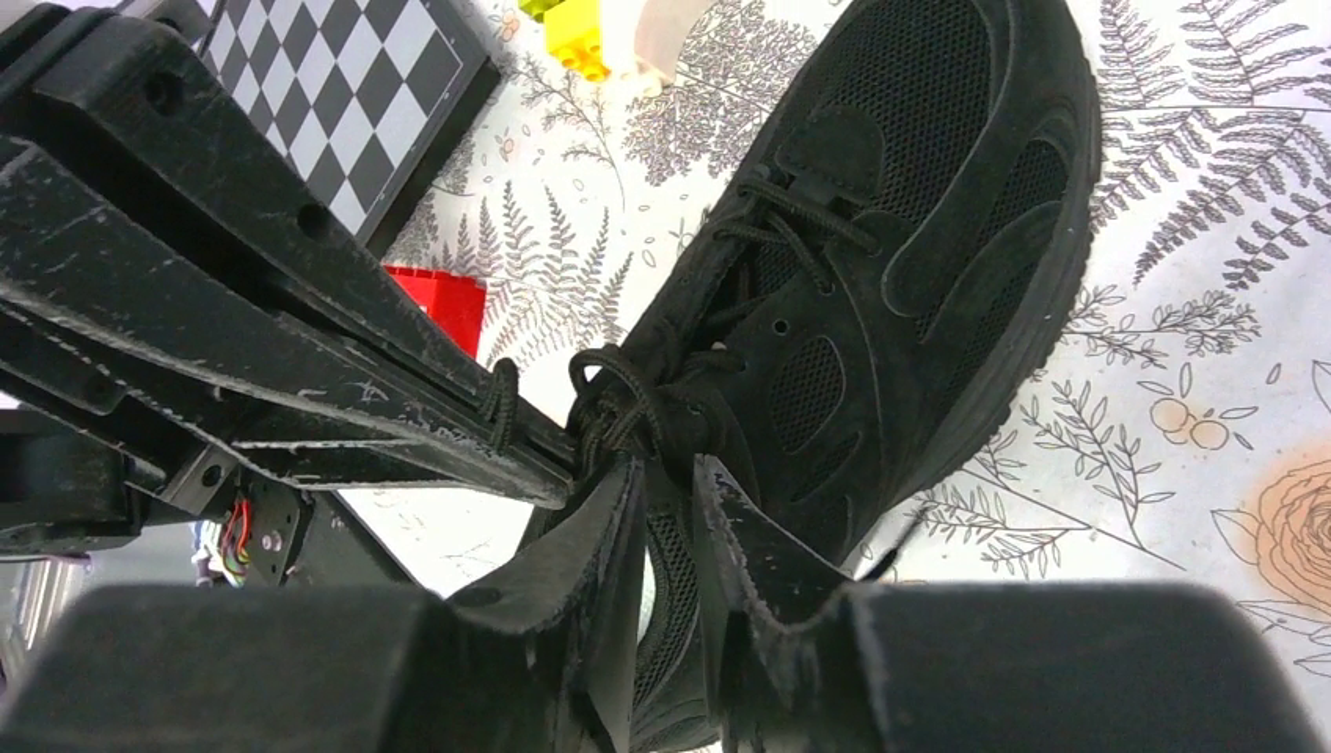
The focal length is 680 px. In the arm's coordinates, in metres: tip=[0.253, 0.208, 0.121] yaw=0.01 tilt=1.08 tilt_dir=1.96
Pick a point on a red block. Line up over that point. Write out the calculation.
Red block: pixel (446, 294)
Spot straight below the gripper: (858, 455)
Gap right in the picture ≈ -0.200 m
Gap up in the picture ≈ 0.081 m
Picture right, in the arm's axes = (cos(yaw), sin(yaw)) = (cos(0.01), sin(0.01)) = (1.000, 0.010)
Picture up, in the arm's axes = (-sin(yaw), cos(yaw)) = (-0.010, 1.000)
Move = gap right × picture right + gap up × picture up = -0.200 × (1.000, 0.010) + 0.081 × (-0.010, 1.000) = (-0.201, 0.079) m
Goal = tip + move = (0.253, 0.208) + (-0.201, 0.079) = (0.052, 0.287) m
Distance to move = √((-0.201)² + 0.079²) = 0.216 m
Lined up before moving (within 0.02 m)? 0.216 ≥ 0.02, so no
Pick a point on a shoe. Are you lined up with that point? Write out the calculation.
Shoe: pixel (843, 336)
Spot straight below the gripper: (858, 455)
Gap right in the picture ≈ 0.023 m (measured in the arm's xy plane; from this camera angle, the point appears left of the landing spot)
Gap up in the picture ≈ 0.033 m
Picture right, in the arm's axes = (cos(yaw), sin(yaw)) = (cos(0.01), sin(0.01)) = (1.000, 0.010)
Picture up, in the arm's axes = (-sin(yaw), cos(yaw)) = (-0.010, 1.000)
Move = gap right × picture right + gap up × picture up = 0.023 × (1.000, 0.010) + 0.033 × (-0.010, 1.000) = (0.023, 0.033) m
Goal = tip + move = (0.253, 0.208) + (0.023, 0.033) = (0.276, 0.241) m
Distance to move = √(0.023² + 0.033²) = 0.040 m
Lined up (within 0.02 m)? 0.040 ≥ 0.02, so no
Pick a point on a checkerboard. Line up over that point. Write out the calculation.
Checkerboard: pixel (358, 77)
Spot straight below the gripper: (858, 455)
Gap right in the picture ≈ -0.291 m
Gap up in the picture ≈ 0.226 m
Picture right, in the arm's axes = (cos(yaw), sin(yaw)) = (cos(0.01), sin(0.01)) = (1.000, 0.010)
Picture up, in the arm's axes = (-sin(yaw), cos(yaw)) = (-0.010, 1.000)
Move = gap right × picture right + gap up × picture up = -0.291 × (1.000, 0.010) + 0.226 × (-0.010, 1.000) = (-0.293, 0.223) m
Goal = tip + move = (0.253, 0.208) + (-0.293, 0.223) = (-0.040, 0.431) m
Distance to move = √((-0.293)² + 0.223²) = 0.368 m
Lined up before moving (within 0.02 m)? 0.368 ≥ 0.02, so no
